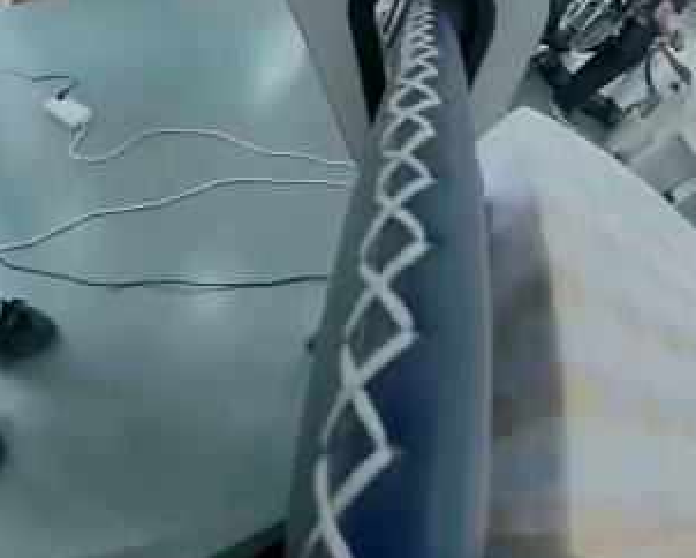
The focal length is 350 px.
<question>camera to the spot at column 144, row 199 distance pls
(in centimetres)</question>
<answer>106.4</answer>
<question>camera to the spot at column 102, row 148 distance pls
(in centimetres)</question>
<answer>112.5</answer>
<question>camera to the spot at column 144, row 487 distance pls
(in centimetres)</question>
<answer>65.3</answer>
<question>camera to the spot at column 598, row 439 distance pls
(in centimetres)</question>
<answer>15.0</answer>
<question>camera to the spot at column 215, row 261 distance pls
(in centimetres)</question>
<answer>102.7</answer>
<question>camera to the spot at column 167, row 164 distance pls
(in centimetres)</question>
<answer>116.9</answer>
